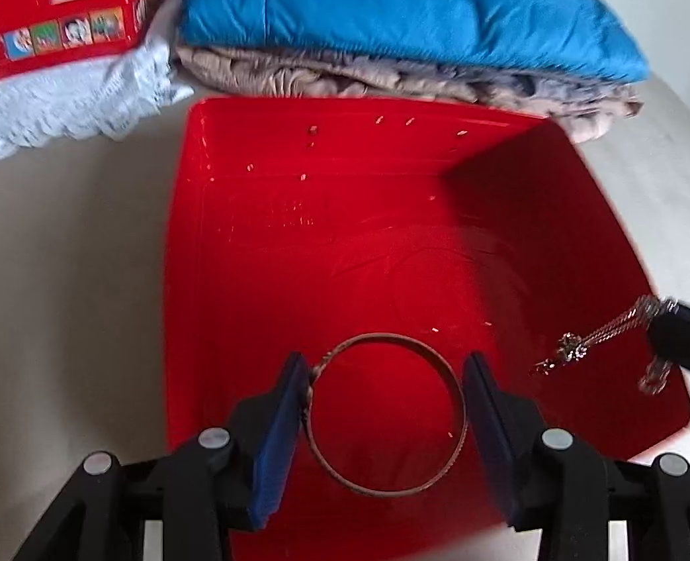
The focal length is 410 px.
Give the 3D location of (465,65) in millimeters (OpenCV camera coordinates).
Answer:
(99, -184, 302)

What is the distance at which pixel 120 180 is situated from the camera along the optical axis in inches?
9.67

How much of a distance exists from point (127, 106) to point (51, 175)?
0.080 meters

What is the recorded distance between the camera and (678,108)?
20.02 inches

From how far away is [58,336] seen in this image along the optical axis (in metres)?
0.189

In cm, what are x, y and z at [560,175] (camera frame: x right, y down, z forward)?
(14.9, -7.4, 25.0)

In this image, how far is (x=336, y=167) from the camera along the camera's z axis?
10.61 inches

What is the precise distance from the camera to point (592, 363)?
0.726ft

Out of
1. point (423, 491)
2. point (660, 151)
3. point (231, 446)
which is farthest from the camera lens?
point (660, 151)

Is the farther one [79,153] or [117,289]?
[79,153]

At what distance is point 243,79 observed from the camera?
29.8 cm

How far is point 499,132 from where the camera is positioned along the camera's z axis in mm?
259

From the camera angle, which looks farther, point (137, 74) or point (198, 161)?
point (137, 74)

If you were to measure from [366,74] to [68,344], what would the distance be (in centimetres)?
28.8

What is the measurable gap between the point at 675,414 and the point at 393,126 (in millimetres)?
243

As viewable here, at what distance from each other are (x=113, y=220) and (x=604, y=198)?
0.313 m

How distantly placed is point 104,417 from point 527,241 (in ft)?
0.956

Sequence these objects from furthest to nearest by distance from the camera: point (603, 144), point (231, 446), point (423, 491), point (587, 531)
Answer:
1. point (603, 144)
2. point (423, 491)
3. point (231, 446)
4. point (587, 531)

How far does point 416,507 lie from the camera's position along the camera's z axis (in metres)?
0.179

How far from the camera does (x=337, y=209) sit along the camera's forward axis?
26.2 cm

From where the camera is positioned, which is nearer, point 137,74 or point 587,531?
point 587,531

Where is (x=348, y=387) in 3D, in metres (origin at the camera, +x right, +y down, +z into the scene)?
(0.001, 0.055, 0.206)

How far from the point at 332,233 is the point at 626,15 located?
73.2 cm
